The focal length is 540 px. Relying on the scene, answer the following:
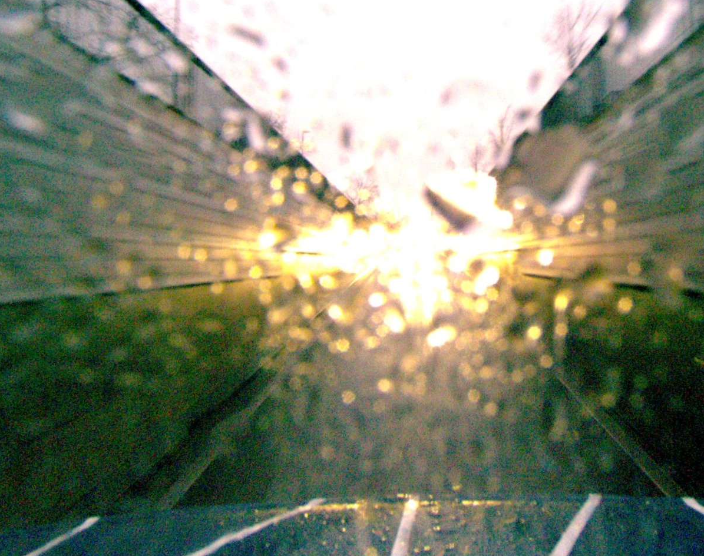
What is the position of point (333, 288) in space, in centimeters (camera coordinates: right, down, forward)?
(-42, 26, 1428)

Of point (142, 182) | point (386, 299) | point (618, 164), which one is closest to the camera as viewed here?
point (618, 164)

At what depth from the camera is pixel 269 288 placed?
10.2 m

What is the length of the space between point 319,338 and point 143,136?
3.97 metres

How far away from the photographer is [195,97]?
7315 mm

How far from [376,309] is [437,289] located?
3.08 m

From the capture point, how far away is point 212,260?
7.48m

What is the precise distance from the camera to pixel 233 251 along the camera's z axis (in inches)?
327

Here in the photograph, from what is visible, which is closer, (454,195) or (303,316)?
(303,316)

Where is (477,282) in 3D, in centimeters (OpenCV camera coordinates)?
(332, 13, 1378)

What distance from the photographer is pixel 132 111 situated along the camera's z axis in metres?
5.49

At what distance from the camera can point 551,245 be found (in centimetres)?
817

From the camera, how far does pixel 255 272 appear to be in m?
9.34

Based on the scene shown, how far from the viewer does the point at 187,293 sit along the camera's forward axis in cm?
668

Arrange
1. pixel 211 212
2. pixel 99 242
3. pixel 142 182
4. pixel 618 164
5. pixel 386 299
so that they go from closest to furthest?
pixel 99 242 → pixel 618 164 → pixel 142 182 → pixel 211 212 → pixel 386 299

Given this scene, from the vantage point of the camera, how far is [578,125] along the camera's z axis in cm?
724

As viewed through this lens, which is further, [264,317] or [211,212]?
[264,317]

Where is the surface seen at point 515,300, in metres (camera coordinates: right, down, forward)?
(3.32, 0.45, 10.56)

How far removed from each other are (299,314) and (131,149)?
5463 millimetres

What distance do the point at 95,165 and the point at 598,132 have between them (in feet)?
17.2

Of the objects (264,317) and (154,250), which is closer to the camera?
(154,250)

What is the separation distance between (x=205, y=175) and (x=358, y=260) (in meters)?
17.9

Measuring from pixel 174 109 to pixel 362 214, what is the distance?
22351 millimetres
